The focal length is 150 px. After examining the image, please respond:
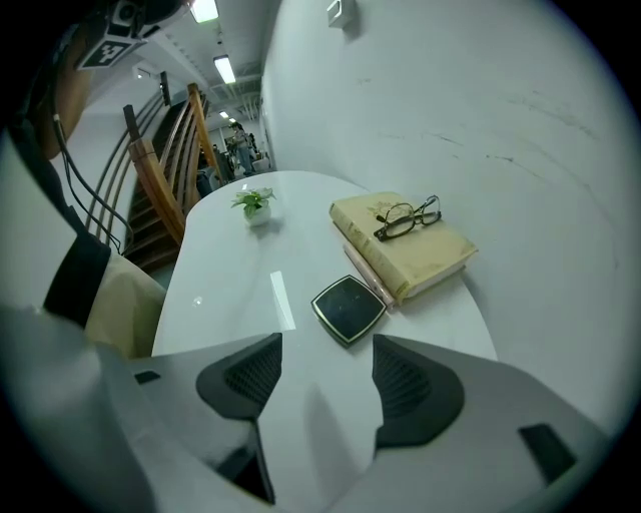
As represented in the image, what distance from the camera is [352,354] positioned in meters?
0.14

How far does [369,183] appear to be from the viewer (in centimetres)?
39.8

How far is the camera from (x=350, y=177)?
0.48 meters

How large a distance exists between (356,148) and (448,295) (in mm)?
454

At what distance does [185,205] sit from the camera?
1.44 m

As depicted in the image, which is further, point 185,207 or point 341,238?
point 185,207

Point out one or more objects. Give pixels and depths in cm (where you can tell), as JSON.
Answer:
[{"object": "small potted plant", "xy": [256, 204], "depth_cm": 27.9}, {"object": "wooden stair rail", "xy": [164, 181]}, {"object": "compact", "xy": [348, 308], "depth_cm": 15.8}, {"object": "slim pink pencil", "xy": [369, 277], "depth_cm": 19.2}]

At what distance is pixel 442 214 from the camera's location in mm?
221

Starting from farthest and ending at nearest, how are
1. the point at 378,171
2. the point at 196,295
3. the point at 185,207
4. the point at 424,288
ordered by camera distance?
1. the point at 185,207
2. the point at 378,171
3. the point at 196,295
4. the point at 424,288

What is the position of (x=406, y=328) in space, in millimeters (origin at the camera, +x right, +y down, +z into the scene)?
(97, 76, 151)

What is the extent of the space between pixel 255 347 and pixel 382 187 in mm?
416

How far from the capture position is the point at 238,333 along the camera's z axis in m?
0.16

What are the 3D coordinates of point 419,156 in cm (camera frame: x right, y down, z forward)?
(18.7, -19.9, 22.5)

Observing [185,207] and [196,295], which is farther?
[185,207]

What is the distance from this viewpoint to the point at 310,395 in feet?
0.38

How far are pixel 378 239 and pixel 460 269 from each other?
0.499 ft

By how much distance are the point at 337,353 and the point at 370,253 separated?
4.97 inches

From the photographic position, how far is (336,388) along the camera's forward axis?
0.12 meters
